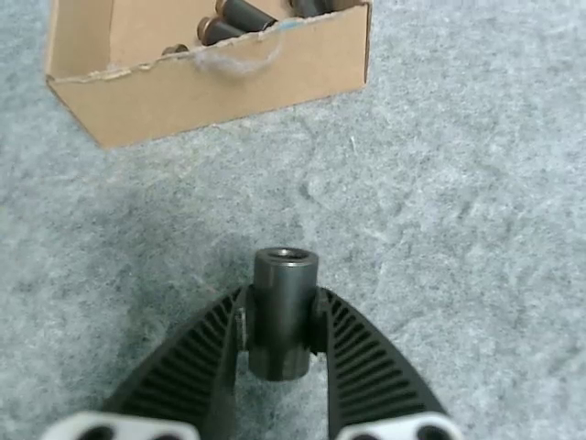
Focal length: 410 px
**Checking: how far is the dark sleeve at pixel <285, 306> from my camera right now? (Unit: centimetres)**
about 11.8 centimetres

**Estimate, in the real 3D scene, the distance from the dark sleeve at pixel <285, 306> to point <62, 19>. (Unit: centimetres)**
about 19.5 centimetres

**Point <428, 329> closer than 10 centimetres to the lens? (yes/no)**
no

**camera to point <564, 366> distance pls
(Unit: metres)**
about 0.150 metres

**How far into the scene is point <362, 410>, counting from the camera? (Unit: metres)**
about 0.081 metres

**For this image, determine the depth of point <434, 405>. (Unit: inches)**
about 3.2 inches

